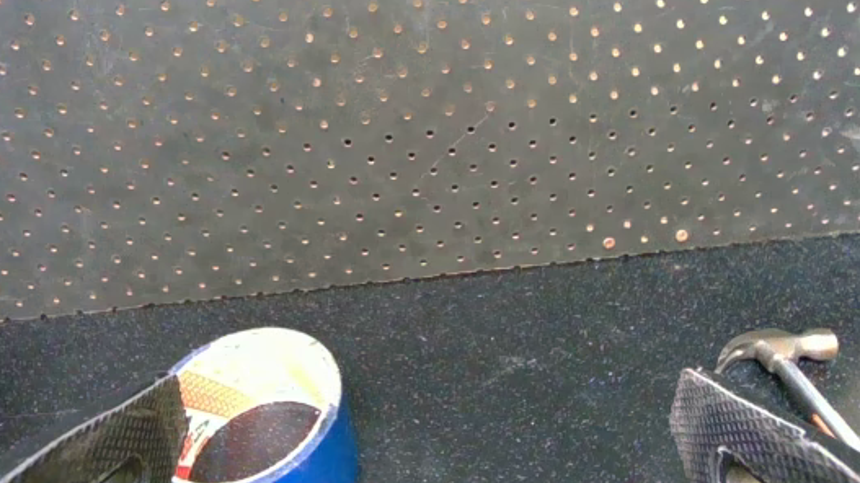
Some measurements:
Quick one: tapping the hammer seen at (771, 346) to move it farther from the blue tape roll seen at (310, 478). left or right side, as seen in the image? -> left
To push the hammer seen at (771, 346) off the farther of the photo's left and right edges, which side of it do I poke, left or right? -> right
